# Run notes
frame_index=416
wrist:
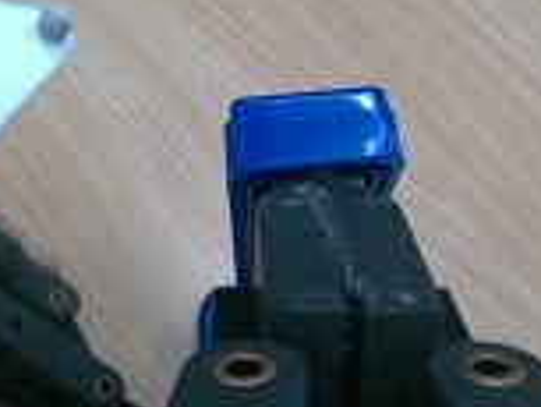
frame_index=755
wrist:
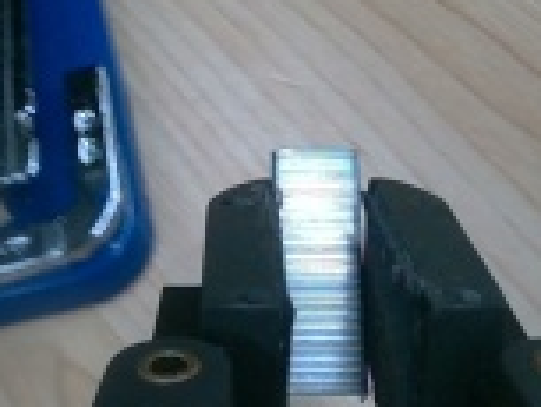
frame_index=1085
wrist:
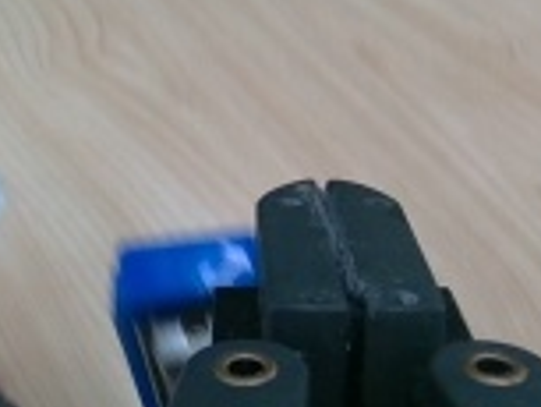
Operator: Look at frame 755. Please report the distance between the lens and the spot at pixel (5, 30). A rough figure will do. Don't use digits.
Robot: Seventeen centimetres
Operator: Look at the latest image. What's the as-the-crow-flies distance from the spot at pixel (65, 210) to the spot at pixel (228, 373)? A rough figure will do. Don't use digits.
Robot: Twenty-five centimetres
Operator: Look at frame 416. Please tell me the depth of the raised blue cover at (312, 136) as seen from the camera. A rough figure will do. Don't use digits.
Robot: Thirteen centimetres
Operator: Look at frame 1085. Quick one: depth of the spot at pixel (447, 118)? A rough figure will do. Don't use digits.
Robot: Thirty-four centimetres
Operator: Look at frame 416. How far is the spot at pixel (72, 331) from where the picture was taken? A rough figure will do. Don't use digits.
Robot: Seventeen centimetres
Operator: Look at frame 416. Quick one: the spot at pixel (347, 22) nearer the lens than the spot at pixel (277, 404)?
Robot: No
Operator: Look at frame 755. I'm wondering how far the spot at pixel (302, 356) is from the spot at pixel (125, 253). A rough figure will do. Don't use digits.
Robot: Seven centimetres
